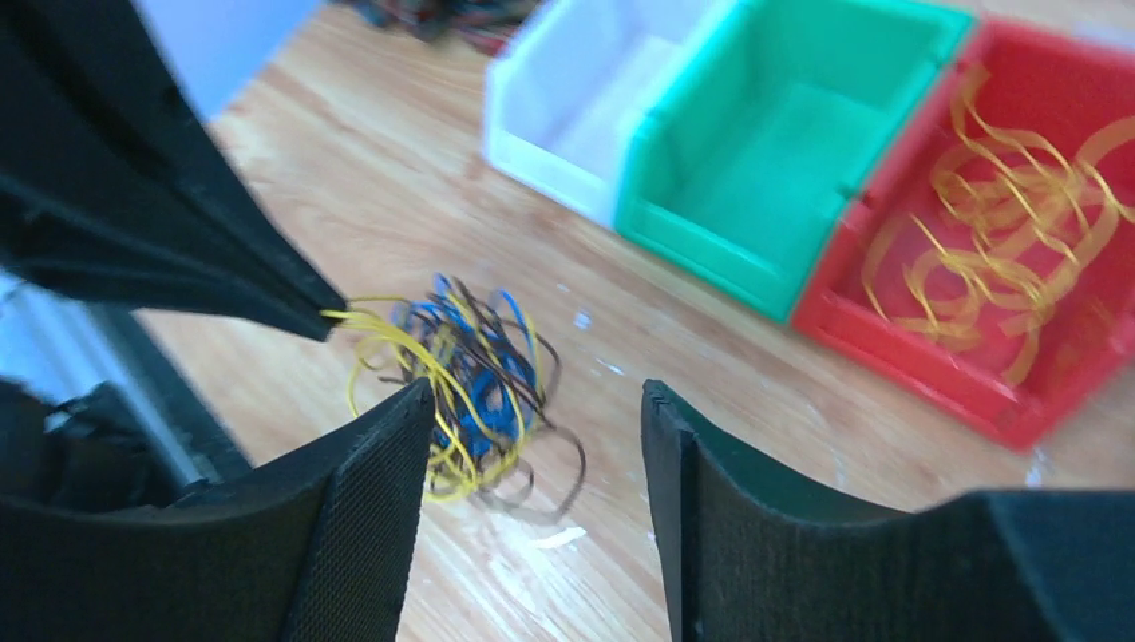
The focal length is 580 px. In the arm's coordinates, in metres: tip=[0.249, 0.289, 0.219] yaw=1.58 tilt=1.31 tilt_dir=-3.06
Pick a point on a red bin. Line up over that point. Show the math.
Red bin: at (877, 321)
Spot straight below the gripper: (654, 497)
Offset right in the picture ≈ 0.123 m
Offset up in the picture ≈ 0.072 m
Picture right, in the arm's axes = (cos(yaw), sin(yaw)) = (cos(1.58), sin(1.58)) = (-0.009, 1.000)
Picture up, in the arm's axes = (-sin(yaw), cos(yaw)) = (-1.000, -0.009)
Move = offset right × picture right + offset up × picture up = 0.123 × (-0.009, 1.000) + 0.072 × (-1.000, -0.009) = (-0.073, 0.122) m
Goal = tip + move = (0.249, 0.289) + (-0.073, 0.122) = (0.176, 0.411) m
Distance to move = √((-0.073)² + 0.122²) = 0.142 m
Already lined up (within 0.02 m)? 0.142 ≥ 0.02, so no
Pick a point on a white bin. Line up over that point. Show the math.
White bin: at (593, 59)
Spot straight below the gripper: (654, 497)
Offset right in the picture ≈ -0.020 m
Offset up in the picture ≈ 0.324 m
Picture right, in the arm's axes = (cos(yaw), sin(yaw)) = (cos(1.58), sin(1.58)) = (-0.009, 1.000)
Picture up, in the arm's axes = (-sin(yaw), cos(yaw)) = (-1.000, -0.009)
Move = offset right × picture right + offset up × picture up = -0.020 × (-0.009, 1.000) + 0.324 × (-1.000, -0.009) = (-0.324, -0.023) m
Goal = tip + move = (0.249, 0.289) + (-0.324, -0.023) = (-0.075, 0.266) m
Distance to move = √((-0.324)² + (-0.023)²) = 0.325 m
Already lined up (within 0.02 m)? 0.325 ≥ 0.02, so no
